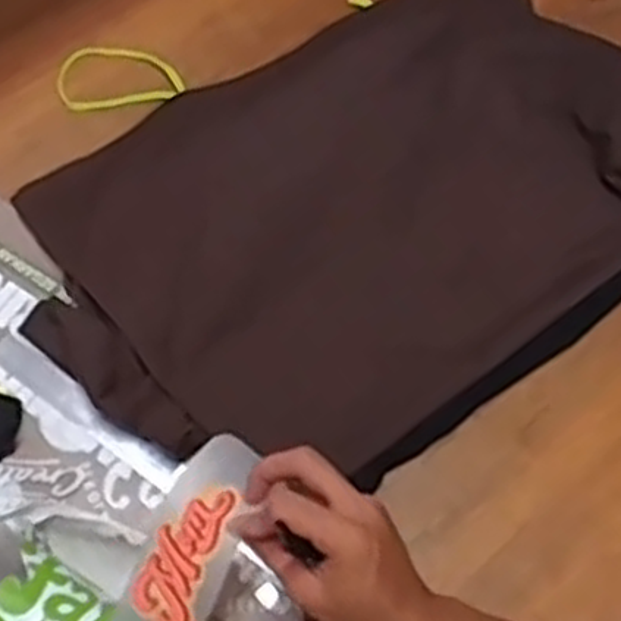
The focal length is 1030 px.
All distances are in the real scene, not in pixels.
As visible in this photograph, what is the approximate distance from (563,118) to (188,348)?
0.383 metres

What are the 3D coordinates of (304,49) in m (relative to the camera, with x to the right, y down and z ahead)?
(-0.005, -0.241, 0.934)

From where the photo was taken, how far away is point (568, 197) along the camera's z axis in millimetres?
884

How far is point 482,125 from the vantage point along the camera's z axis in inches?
34.82

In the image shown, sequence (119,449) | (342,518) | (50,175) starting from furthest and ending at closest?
(50,175)
(119,449)
(342,518)

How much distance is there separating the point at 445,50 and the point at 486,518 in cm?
40.8

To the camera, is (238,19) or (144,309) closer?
(144,309)

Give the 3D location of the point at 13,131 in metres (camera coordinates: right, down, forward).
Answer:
(-0.256, -0.154, 0.868)

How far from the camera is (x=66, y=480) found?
30.02 inches

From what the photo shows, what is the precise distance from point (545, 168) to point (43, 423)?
46.6 cm

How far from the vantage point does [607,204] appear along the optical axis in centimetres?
88.5

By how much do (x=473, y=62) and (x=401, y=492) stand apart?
384mm

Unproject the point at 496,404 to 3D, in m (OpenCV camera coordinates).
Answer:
(0.149, 0.075, 0.833)

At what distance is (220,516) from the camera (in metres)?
0.625

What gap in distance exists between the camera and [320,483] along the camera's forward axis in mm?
595

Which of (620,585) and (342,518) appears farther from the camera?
(620,585)

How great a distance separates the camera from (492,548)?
0.781m

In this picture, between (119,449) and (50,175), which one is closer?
(119,449)

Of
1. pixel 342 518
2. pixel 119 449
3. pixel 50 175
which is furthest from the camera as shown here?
pixel 50 175

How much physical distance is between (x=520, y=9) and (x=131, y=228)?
416 millimetres

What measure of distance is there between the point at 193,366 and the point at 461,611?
27.2 centimetres

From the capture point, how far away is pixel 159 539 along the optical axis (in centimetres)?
63.4

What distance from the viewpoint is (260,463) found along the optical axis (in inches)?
24.55
